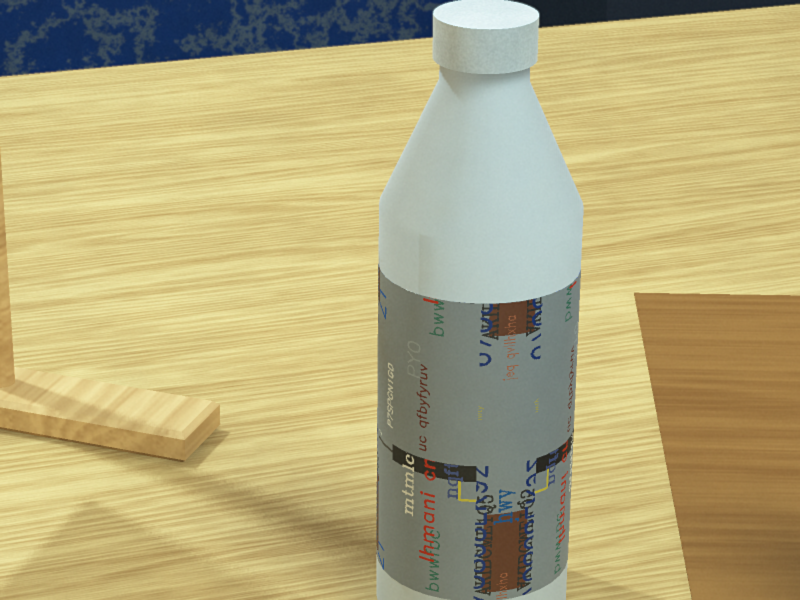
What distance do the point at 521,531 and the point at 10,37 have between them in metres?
3.258

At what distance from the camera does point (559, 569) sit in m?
0.702

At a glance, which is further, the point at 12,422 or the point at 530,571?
the point at 12,422

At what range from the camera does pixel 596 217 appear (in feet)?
3.348

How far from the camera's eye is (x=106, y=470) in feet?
2.610

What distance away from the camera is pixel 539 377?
0.665 m

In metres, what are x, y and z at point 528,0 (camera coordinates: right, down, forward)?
(0.169, -0.393, 3.002)

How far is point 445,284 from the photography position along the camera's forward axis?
2.131 ft

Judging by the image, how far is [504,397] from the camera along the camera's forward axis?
2.173ft

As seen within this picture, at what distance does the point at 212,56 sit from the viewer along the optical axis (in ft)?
12.714

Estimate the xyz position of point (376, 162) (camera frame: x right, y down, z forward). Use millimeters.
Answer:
(-11, -65, 1083)

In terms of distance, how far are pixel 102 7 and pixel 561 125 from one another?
2.779 meters

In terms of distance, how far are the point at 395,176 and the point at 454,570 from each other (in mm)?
121

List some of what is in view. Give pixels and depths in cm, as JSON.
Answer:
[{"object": "bottle", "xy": [477, 328], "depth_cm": 65.3}]

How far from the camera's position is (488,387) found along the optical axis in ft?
2.167

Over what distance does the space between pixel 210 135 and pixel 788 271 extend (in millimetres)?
305

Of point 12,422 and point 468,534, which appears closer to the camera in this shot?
point 468,534

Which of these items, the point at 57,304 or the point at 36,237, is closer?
the point at 57,304
